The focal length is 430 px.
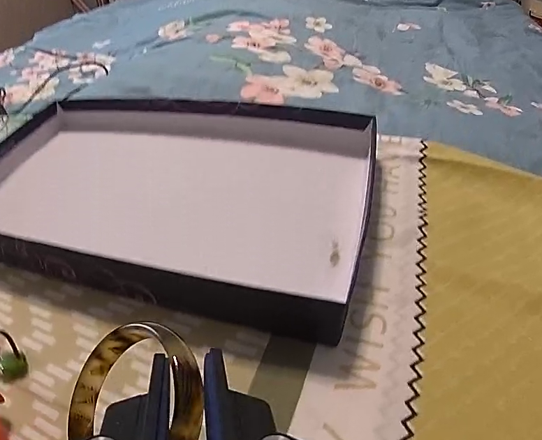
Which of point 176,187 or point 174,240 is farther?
point 176,187

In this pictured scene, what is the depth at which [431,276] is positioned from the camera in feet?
0.755

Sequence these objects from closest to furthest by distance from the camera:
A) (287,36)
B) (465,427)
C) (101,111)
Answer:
1. (465,427)
2. (101,111)
3. (287,36)

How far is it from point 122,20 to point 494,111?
1.040m

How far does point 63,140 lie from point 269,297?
0.287 meters

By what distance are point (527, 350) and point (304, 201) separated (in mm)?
166

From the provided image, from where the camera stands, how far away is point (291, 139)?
1.101 ft

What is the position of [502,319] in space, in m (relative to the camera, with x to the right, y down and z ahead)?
(0.128, 0.049, 0.204)

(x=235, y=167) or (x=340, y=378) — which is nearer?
(x=340, y=378)

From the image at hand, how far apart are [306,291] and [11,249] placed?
0.175m

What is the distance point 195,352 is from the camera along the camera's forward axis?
0.638 feet

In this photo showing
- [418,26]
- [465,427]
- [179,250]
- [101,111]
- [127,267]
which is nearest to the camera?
[465,427]

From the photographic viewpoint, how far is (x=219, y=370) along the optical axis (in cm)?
10.6

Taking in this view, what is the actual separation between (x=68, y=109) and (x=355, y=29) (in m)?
0.721

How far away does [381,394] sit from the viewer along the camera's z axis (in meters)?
0.176

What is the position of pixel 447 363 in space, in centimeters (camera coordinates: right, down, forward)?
(8.8, 6.5, 18.7)

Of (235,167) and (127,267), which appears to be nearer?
(127,267)

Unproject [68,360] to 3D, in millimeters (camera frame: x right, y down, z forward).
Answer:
(-99, 69, 187)

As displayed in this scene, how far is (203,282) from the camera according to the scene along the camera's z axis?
7.49 inches

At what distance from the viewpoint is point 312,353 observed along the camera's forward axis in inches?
7.60

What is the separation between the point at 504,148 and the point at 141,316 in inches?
20.08

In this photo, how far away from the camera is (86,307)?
0.213 meters

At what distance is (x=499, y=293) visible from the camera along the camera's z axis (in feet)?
0.714
